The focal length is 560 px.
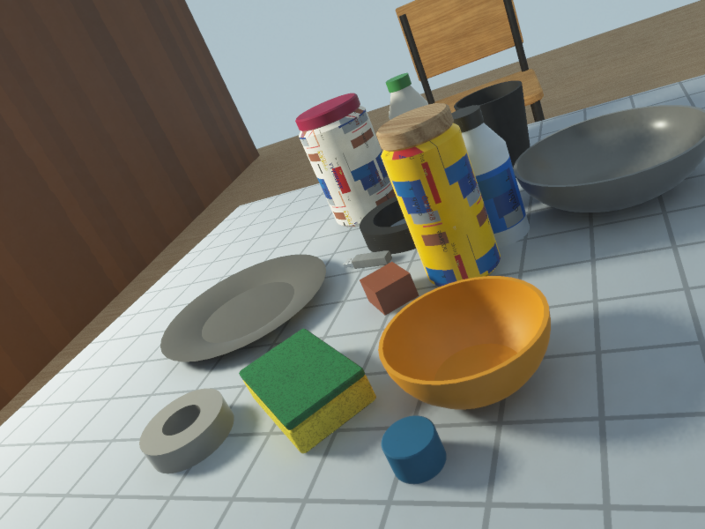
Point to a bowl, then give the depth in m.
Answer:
(613,158), 0.556 m

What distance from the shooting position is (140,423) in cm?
48.7

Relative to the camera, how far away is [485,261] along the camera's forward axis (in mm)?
463

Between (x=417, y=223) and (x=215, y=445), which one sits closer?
(x=215, y=445)

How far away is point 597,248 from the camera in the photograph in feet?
1.472

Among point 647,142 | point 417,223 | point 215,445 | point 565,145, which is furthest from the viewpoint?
point 565,145

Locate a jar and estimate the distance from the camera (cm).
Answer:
(439,194), 43.3 cm

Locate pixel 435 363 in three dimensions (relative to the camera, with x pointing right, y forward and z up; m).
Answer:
(0.058, 0.389, -0.069)

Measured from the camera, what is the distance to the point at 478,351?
0.387 m

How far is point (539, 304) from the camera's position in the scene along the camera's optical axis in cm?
34.9

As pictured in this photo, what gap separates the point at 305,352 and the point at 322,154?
298 millimetres

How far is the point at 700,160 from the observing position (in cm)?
44.2

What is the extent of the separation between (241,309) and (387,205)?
202 millimetres

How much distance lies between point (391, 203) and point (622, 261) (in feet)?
0.940

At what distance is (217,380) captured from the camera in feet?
1.643

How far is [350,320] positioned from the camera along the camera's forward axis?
19.74 inches

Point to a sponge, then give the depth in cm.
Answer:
(307, 388), 38.4 cm

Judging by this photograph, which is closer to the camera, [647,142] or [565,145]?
[647,142]

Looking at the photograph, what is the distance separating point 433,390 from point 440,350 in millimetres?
82

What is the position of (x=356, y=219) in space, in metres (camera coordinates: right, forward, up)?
(0.005, 0.685, 0.054)
